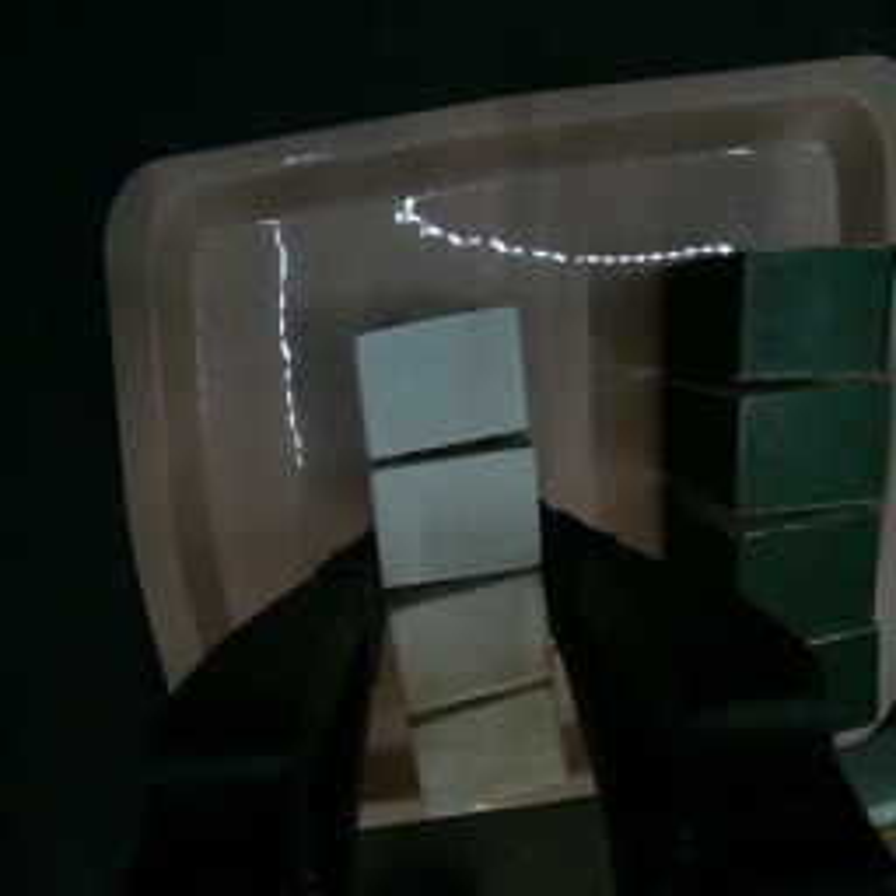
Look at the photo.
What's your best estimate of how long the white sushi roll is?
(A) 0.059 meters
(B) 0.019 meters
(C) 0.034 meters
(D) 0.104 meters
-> C
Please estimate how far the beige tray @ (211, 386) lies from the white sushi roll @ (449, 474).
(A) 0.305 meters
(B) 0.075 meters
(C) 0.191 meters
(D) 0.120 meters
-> B
